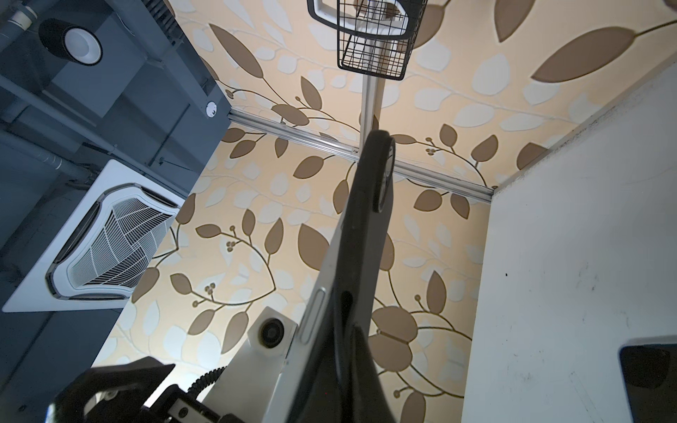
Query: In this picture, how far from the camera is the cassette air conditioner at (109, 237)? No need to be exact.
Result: 1.71 m
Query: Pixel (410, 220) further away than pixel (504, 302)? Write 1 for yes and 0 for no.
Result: 1
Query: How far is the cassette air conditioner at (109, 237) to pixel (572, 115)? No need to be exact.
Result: 2.51 m
